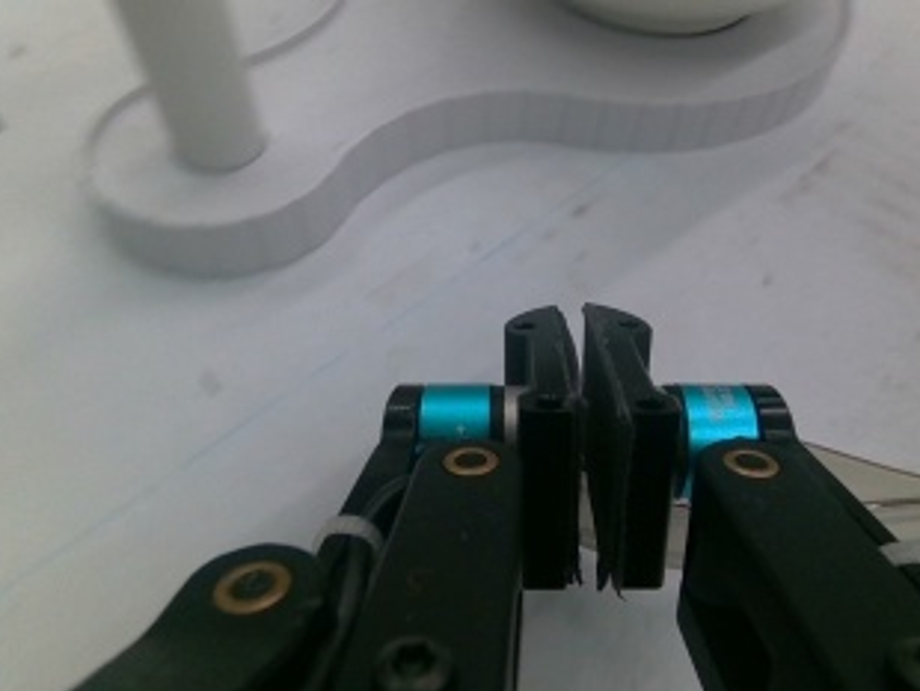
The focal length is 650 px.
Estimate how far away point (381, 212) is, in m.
0.16
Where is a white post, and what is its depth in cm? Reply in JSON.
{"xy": [182, 40], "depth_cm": 12.0}
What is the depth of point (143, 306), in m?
0.14
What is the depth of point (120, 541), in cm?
11.0
